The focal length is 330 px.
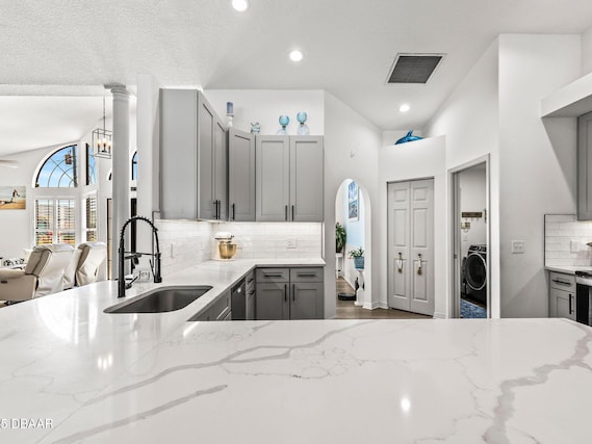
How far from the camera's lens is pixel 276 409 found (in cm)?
61

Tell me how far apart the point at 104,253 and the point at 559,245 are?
23.9ft

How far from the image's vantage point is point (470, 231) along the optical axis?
17.6 feet

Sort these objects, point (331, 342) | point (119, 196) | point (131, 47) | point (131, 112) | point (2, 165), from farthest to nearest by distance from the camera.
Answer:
point (2, 165), point (131, 112), point (119, 196), point (131, 47), point (331, 342)

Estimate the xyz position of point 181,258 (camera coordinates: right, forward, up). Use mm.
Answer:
(-1060, 3086, -338)

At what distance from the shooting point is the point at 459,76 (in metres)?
3.84

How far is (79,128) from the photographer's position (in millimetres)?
7406

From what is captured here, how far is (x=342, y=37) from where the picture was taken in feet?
10.4

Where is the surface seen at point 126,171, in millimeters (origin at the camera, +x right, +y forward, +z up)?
(-1929, 3798, 581)

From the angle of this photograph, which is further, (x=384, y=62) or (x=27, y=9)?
(x=384, y=62)

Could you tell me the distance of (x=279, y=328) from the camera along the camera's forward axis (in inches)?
44.3

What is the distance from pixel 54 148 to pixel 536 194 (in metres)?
10.2

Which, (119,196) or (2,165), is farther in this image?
(2,165)

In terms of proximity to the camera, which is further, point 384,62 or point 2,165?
point 2,165

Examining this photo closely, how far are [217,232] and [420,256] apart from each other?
9.48 ft

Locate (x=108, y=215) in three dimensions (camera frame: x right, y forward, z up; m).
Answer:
(-4.41, 7.87, 0.15)

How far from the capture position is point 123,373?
78cm

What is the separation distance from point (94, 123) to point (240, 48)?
5624mm

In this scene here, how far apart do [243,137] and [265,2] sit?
1.46 metres

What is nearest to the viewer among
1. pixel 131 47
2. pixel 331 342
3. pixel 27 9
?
pixel 331 342

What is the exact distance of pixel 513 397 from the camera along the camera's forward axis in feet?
2.12

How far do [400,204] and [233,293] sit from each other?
339cm

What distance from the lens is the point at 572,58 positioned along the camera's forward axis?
120 inches
